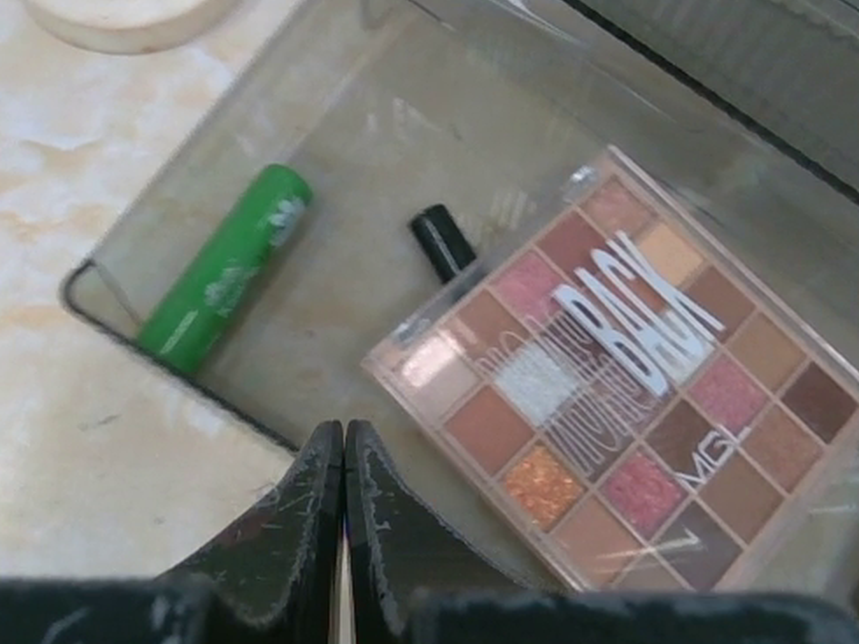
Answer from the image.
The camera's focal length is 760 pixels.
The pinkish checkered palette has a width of 102 millimetres.
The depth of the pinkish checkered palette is 195 millimetres.
